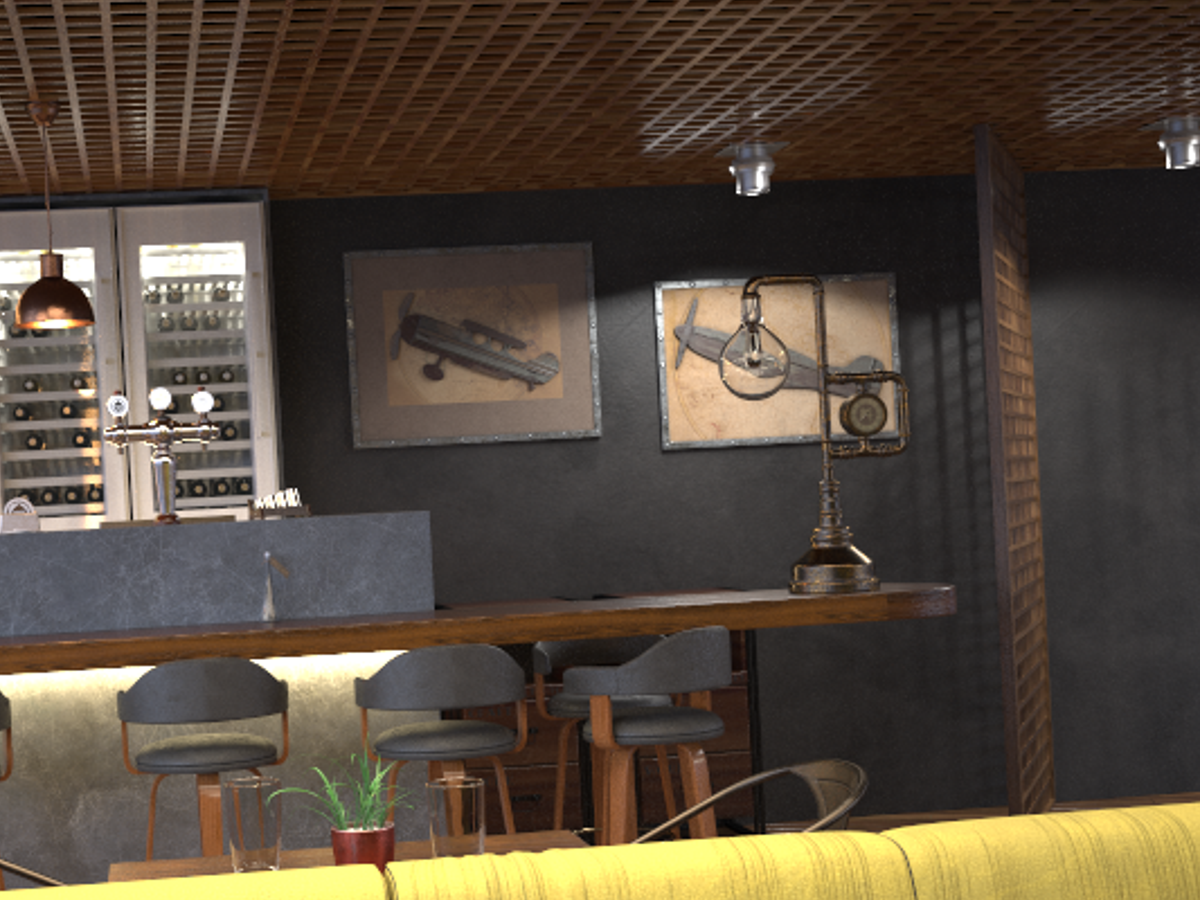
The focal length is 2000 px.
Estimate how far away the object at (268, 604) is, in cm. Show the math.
Edges: (272, 551), (271, 623)
Physical size ≈ 21.4 cm
Size in pixels = √((272 − 271)² + (623 − 551)²) = 72 px
Depth = focal length × physical size ÷ size in pixels = 2000 × 21.4 ÷ 72 = 594.4 cm
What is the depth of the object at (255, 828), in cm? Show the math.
Edges: (250, 773), (257, 871)
Physical size ≈ 17.7 cm
Size in pixels = √((257 − 250)² + (871 − 773)²) = 98 px
Depth = focal length × physical size ÷ size in pixels = 2000 × 17.7 ÷ 98 = 361.2 cm
